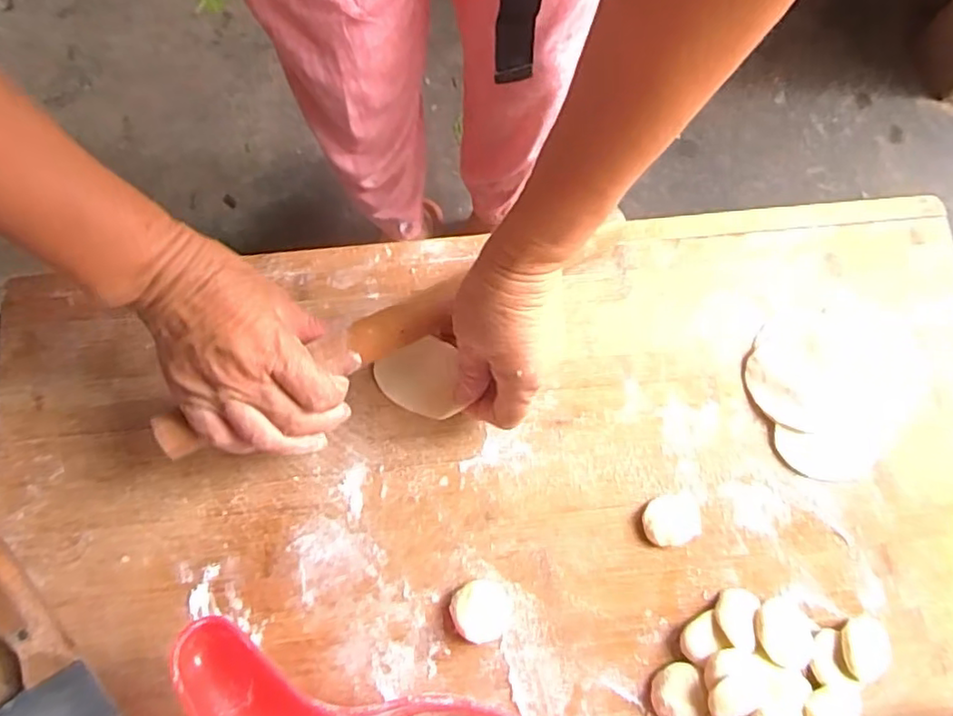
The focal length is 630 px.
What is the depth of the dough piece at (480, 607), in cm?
38.1
